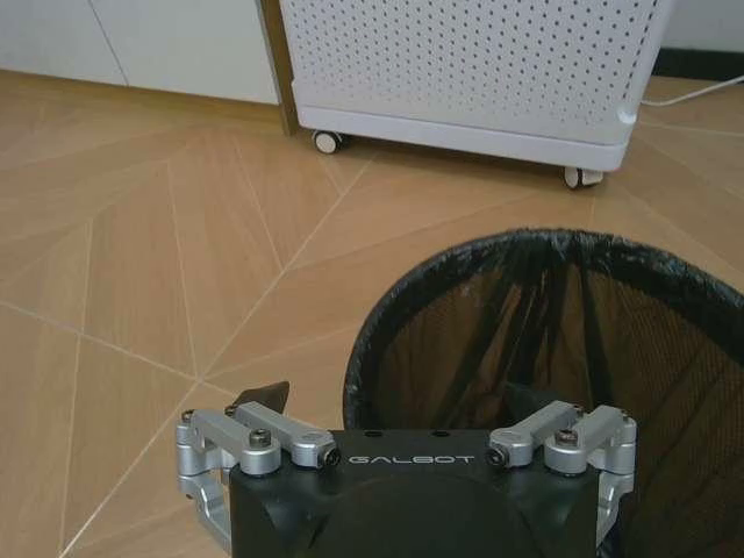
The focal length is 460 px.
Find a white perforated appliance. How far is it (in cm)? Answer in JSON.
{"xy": [536, 80], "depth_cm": 64.4}
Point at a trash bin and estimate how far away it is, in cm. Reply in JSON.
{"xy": [589, 319], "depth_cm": 32.6}
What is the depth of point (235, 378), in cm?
55.6
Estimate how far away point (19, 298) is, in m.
0.686
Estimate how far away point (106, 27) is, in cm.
93.3
